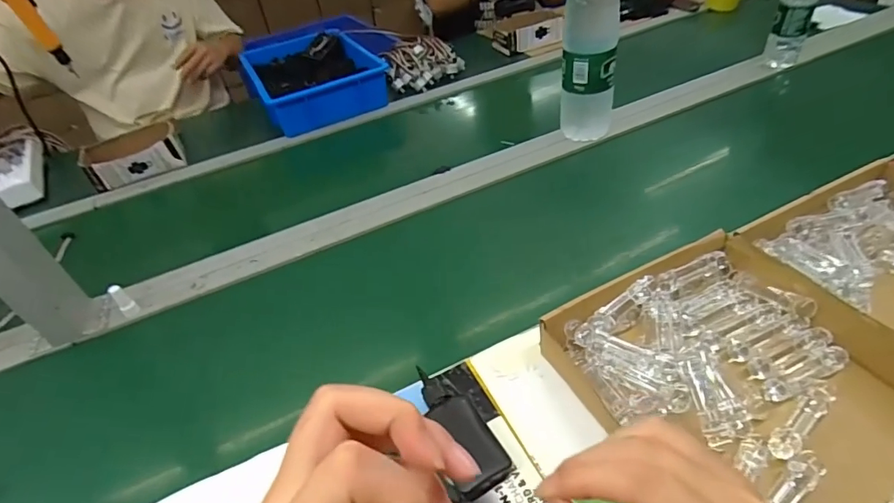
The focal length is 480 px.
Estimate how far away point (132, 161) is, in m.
0.992
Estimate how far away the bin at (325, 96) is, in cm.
119.5
